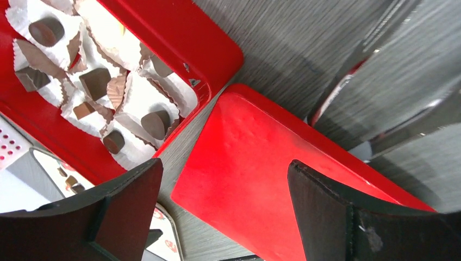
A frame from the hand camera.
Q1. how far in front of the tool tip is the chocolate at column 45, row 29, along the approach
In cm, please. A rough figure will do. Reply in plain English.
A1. Moving straight along its axis, the tool tip reaches the level of the chocolate at column 45, row 29 after 14 cm.

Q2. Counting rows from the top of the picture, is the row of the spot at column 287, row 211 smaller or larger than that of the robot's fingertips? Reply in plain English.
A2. The row number is larger for the spot at column 287, row 211.

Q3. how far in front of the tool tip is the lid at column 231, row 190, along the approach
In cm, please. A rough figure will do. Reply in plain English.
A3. Moving straight along its axis, the tool tip reaches the level of the lid at column 231, row 190 after 2 cm.

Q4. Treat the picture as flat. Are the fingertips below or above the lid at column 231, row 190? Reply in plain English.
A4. The fingertips appear above the lid at column 231, row 190 in the picture.

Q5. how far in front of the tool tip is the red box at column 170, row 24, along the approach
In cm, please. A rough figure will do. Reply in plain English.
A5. Moving straight along its axis, the tool tip reaches the level of the red box at column 170, row 24 after 6 cm.

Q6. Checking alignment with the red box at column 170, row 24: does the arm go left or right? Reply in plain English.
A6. To line up with the red box at column 170, row 24, the gripper must shift left.

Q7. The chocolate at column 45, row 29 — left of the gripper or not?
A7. Yes

